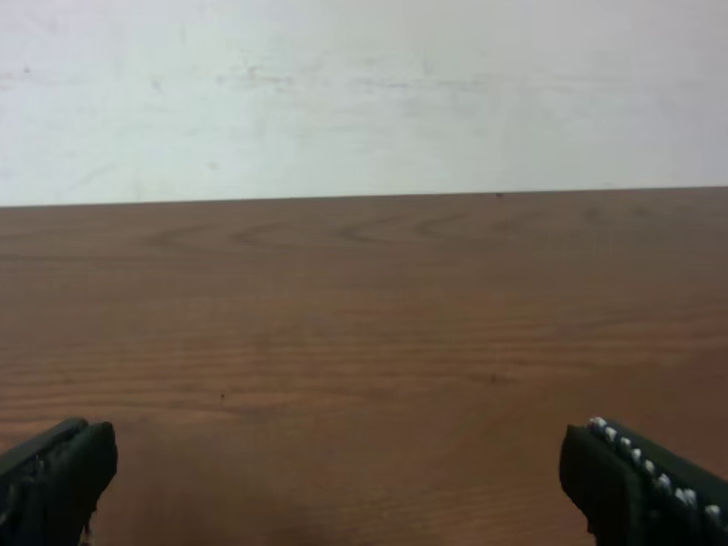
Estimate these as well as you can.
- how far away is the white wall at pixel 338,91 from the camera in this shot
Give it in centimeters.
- 56.0 cm.
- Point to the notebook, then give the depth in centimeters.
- The camera can't see the notebook from here.
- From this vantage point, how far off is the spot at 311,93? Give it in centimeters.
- 55.2 cm.
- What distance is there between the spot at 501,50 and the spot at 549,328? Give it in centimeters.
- 34.9 cm.
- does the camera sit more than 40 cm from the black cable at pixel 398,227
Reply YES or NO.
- I don't see the black cable anywhere in the frame.
